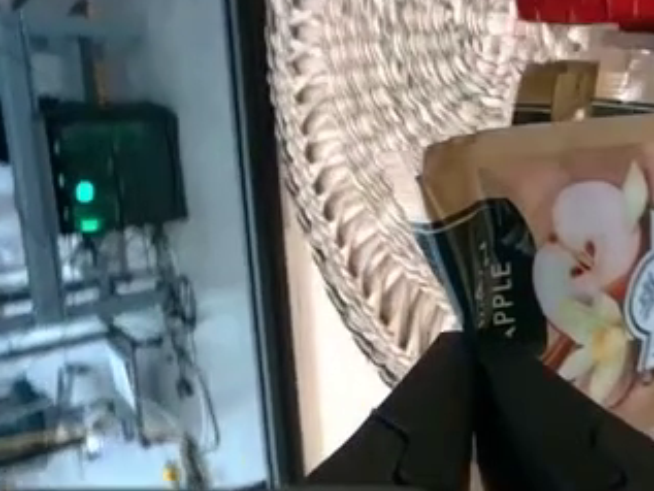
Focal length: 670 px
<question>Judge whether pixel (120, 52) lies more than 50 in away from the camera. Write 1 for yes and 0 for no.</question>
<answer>1</answer>
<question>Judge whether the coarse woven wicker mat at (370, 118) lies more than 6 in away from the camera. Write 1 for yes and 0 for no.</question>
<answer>1</answer>
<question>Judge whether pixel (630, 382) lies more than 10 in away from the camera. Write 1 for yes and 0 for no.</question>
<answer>0</answer>
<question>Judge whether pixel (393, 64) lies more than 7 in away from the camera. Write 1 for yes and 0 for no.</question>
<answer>1</answer>
